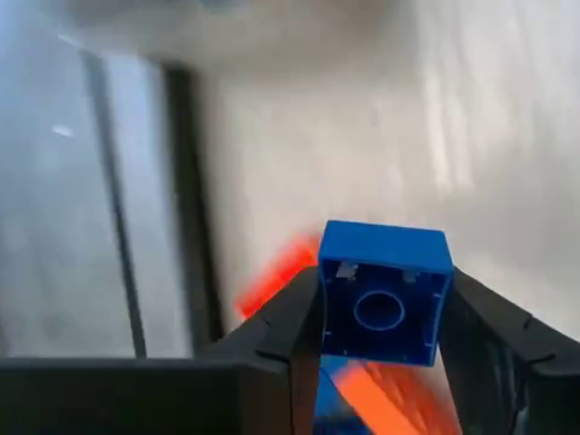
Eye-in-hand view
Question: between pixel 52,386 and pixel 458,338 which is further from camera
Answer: pixel 458,338

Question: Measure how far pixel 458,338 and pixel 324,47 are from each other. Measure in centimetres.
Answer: 18.0 centimeters

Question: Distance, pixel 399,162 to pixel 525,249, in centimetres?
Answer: 7.4 centimeters

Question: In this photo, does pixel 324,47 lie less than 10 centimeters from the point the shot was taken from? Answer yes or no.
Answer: no

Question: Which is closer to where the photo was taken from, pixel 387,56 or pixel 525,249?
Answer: pixel 525,249

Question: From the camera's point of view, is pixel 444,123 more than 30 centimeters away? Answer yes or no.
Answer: no

